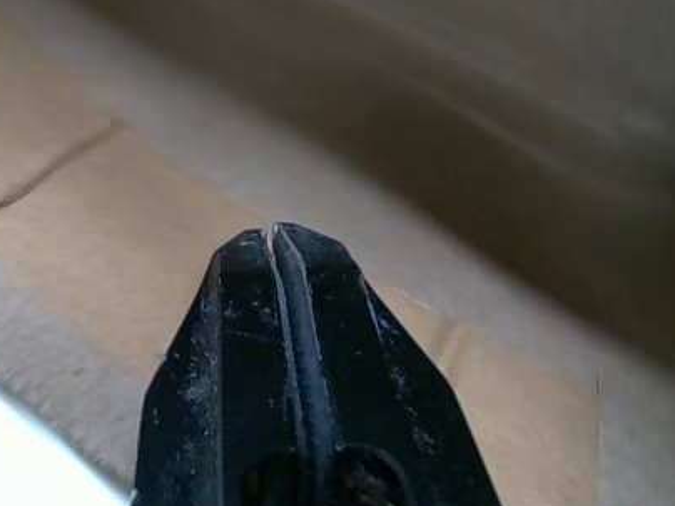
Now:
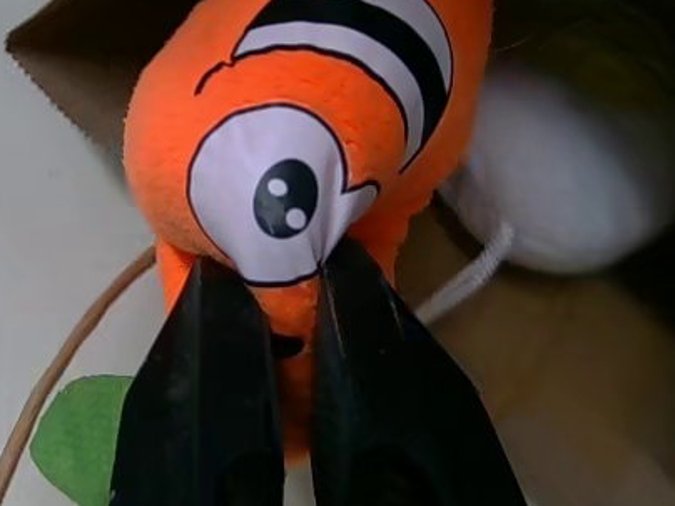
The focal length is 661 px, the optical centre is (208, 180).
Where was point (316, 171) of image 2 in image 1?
moved
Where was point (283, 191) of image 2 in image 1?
moved
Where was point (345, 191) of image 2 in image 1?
moved
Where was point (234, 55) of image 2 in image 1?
moved
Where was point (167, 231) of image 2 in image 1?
moved
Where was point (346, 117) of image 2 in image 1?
moved
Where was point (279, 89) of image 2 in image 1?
moved
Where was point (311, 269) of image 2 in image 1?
moved
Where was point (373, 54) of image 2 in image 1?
moved
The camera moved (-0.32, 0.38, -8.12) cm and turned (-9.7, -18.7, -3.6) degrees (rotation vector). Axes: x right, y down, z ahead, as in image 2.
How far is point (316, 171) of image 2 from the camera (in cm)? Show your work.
Match in image 1: it moved, so can't triangulate
Depth by eye ~ 7.5 cm
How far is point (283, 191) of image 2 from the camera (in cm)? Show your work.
Match in image 1: it moved, so can't triangulate
Depth by eye ~ 7.4 cm
